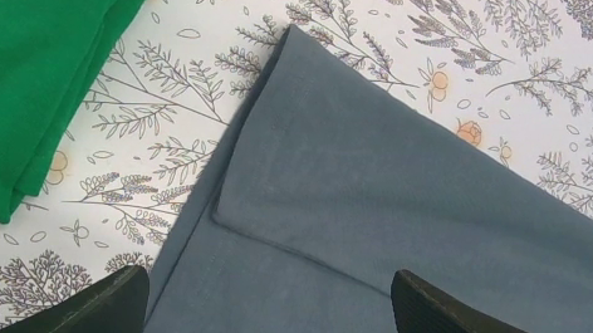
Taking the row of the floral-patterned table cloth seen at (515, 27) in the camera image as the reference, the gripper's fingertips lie below it.
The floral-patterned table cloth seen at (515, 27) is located 0.265 m from the end effector's fingertips.
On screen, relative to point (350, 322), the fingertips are higher.
